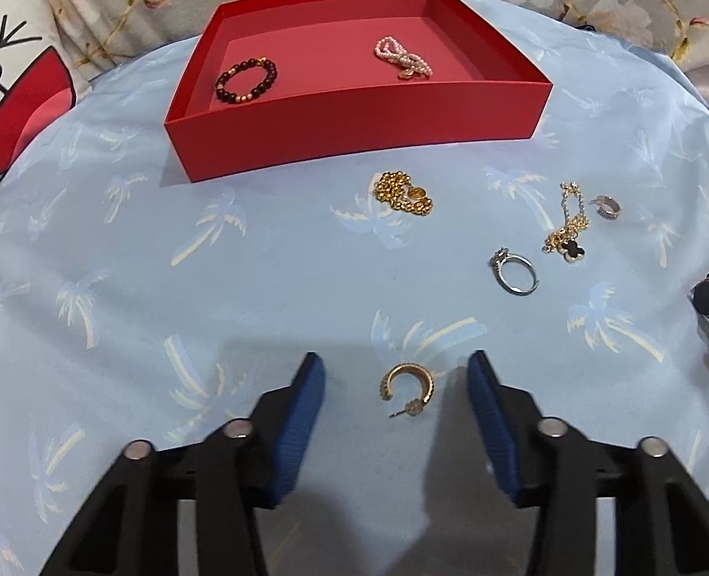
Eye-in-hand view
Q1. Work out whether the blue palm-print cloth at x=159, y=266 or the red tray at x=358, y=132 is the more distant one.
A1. red tray

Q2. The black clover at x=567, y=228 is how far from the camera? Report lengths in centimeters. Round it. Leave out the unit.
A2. 17

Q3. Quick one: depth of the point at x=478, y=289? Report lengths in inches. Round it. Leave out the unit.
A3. 6

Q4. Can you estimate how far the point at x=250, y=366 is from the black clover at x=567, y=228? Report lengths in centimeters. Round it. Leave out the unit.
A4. 17

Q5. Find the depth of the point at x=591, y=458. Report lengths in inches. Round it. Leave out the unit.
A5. 2

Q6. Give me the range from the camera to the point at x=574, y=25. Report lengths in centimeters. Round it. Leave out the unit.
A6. 34

